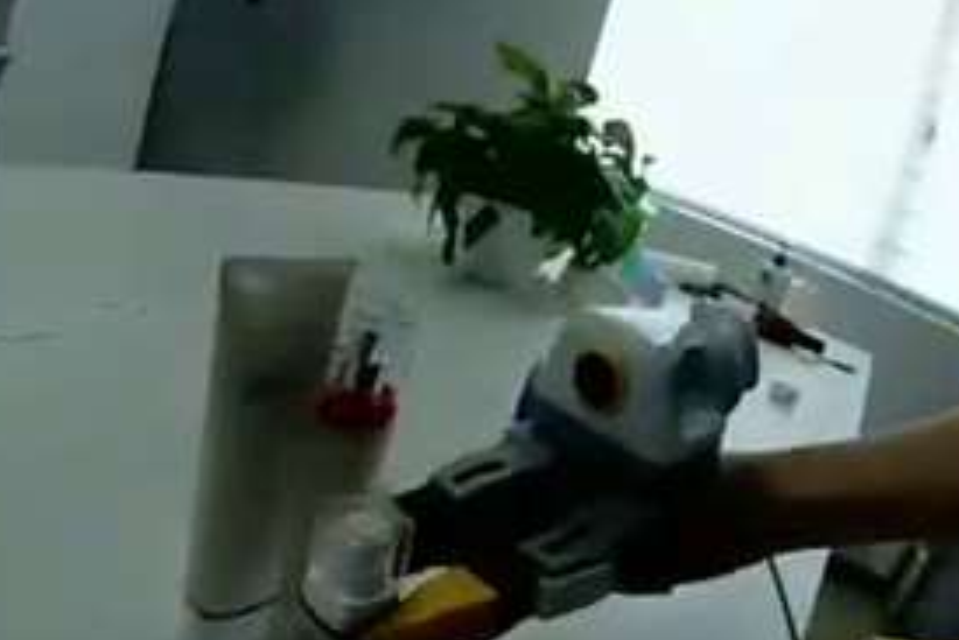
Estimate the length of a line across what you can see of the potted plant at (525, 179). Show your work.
True span ≈ 32.9 cm
Endpoints: (465, 103), (595, 268)
Apparent span = √((595 − 465)² + (268 − 103)²) = 210 px
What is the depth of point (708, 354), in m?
0.277
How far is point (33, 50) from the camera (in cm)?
248.3
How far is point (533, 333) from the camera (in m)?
0.954
